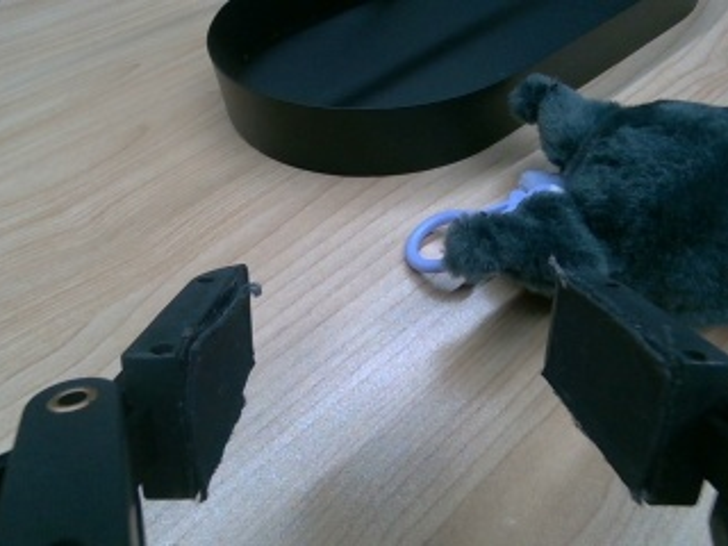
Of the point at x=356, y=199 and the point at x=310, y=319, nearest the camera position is the point at x=310, y=319.
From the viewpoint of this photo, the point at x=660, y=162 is 12.6 cm away.
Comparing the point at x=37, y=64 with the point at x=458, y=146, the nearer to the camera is the point at x=458, y=146.
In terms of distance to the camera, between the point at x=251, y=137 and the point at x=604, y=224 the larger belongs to the point at x=251, y=137.
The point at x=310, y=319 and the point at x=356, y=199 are 5.7 cm apart.
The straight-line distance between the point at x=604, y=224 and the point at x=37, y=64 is 31.5 cm.
